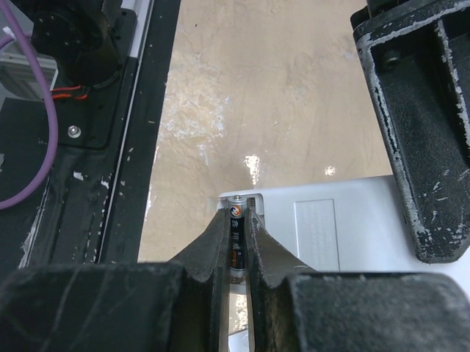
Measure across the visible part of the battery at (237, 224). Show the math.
Physical size: about 3.4 cm
Endpoints: (237, 196), (237, 270)
Apparent size = 270 - 196 = 74 px
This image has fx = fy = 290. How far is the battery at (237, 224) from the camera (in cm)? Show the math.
Distance from the camera = focal length * physical size / apparent size = 290 * 3.4 / 74 = 13.3 cm
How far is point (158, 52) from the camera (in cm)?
37.9
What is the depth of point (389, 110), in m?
0.10
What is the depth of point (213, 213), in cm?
32.2
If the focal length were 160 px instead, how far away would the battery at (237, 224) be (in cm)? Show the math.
Distance from the camera = focal length * physical size / apparent size = 160 * 3.4 / 74 = 7.4 cm
